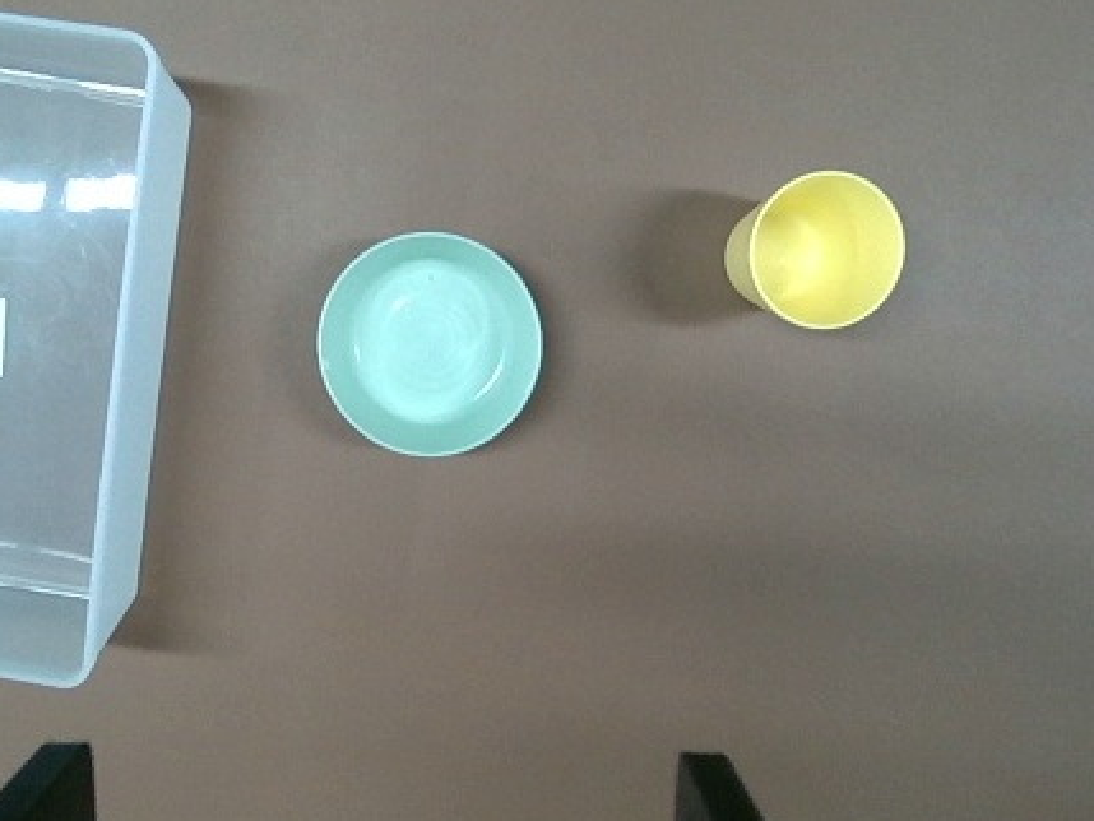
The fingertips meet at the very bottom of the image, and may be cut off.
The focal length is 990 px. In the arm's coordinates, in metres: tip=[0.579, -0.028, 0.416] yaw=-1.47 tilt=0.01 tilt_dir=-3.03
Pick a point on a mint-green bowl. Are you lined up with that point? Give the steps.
Mint-green bowl: pixel (432, 332)
Going straight down, the gripper lands at: (432, 467)
Error right in the picture ~ 0.002 m
Error up in the picture ~ 0.078 m
Picture right, in the arm's axes = (cos(yaw), sin(yaw)) = (cos(-1.47), sin(-1.47)) = (0.101, -0.995)
Picture up, in the arm's axes = (-sin(yaw), cos(yaw)) = (0.995, 0.101)
Move = error right * picture right + error up * picture up = 0.002 * (0.101, -0.995) + 0.078 * (0.995, 0.101) = (0.078, 0.006) m
Goal = tip + move = (0.579, -0.028) + (0.078, 0.006) = (0.657, -0.022) m
Length of the move = sqrt(0.078**2 + 0.006**2) = 0.078 m
Lined up (within 0.02 m)? 0.078 >= 0.02, so no
